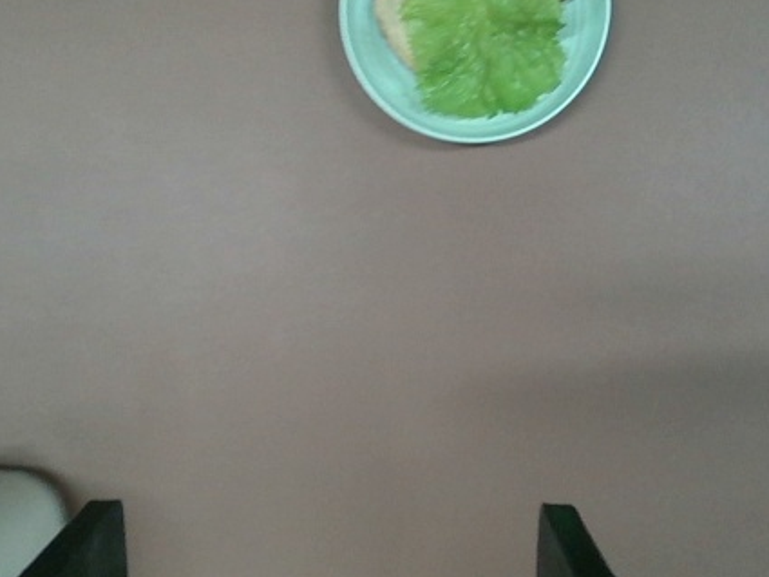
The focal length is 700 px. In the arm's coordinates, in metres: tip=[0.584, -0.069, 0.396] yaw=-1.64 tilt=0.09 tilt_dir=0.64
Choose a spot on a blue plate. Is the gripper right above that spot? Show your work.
Blue plate: at (388, 82)
Spot straight below the gripper: (393, 349)
Gap right in the picture ≈ 0.001 m
Gap up in the picture ≈ 0.207 m
Picture right, in the arm's axes = (cos(yaw), sin(yaw)) = (cos(-1.64), sin(-1.64)) = (-0.069, -0.998)
Picture up, in the arm's axes = (-sin(yaw), cos(yaw)) = (0.998, -0.069)
Move = gap right × picture right + gap up × picture up = 0.001 × (-0.069, -0.998) + 0.207 × (0.998, -0.069) = (0.207, -0.015) m
New position = tip + move = (0.584, -0.069) + (0.207, -0.015) = (0.791, -0.084) m
Length of the move = √(0.207² + (-0.015)²) = 0.208 m
Lined up (within 0.02 m)? 0.208 ≥ 0.02, so no
